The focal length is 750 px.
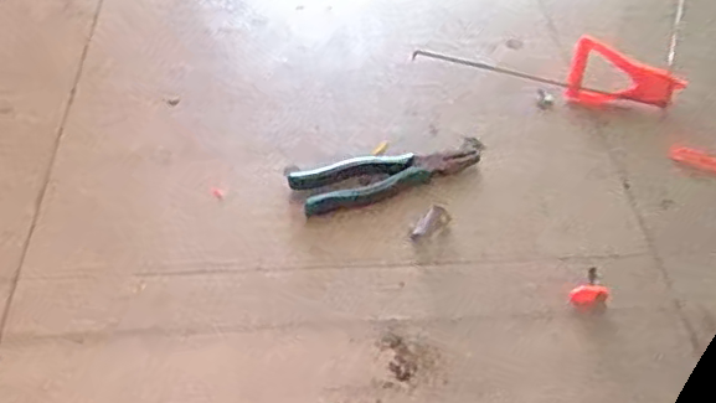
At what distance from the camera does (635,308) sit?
0.639 meters

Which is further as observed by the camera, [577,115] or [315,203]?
[577,115]

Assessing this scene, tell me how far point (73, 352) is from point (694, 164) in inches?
24.65

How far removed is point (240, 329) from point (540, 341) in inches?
9.92

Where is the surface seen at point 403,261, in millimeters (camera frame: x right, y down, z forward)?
(42, 55, 690)

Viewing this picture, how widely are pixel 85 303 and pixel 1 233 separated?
125mm

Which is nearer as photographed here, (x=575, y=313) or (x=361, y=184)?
(x=575, y=313)

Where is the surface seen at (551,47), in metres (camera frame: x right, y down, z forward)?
(0.226, -0.180, 0.882)

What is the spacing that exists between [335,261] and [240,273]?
0.289ft

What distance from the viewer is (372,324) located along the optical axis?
2.096ft

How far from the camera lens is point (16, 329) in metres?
0.618

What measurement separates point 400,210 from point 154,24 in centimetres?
50.3

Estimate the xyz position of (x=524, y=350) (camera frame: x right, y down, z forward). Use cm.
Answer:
(13.8, 12.3, 62.4)

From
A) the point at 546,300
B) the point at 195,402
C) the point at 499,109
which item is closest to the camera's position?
the point at 195,402

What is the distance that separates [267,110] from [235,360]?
0.367 metres

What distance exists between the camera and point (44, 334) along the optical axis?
61.8cm

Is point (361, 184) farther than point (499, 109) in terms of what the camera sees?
No

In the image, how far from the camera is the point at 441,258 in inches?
27.09

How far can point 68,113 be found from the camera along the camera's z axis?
2.780 ft

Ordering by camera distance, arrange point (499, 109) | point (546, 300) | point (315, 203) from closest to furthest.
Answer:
point (546, 300) → point (315, 203) → point (499, 109)

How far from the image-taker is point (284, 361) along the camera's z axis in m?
0.614

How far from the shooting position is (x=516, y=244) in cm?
70.4

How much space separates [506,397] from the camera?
593 mm
